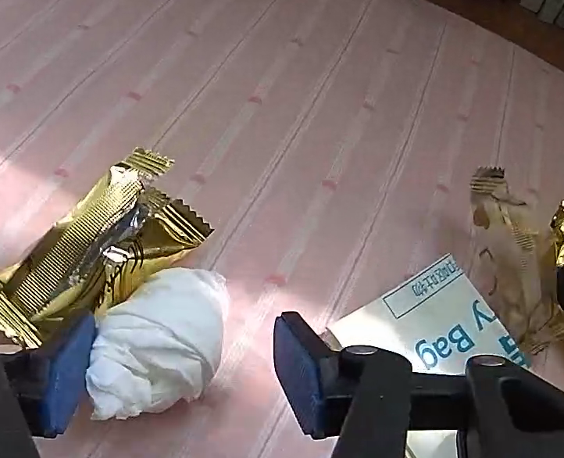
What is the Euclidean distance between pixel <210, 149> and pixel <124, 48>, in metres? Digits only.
0.066

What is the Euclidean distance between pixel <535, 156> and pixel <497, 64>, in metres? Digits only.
0.063

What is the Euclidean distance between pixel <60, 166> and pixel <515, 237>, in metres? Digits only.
0.170

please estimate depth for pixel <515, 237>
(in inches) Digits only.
8.0

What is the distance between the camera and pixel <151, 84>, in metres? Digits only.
0.236

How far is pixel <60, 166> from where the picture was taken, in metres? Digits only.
0.206

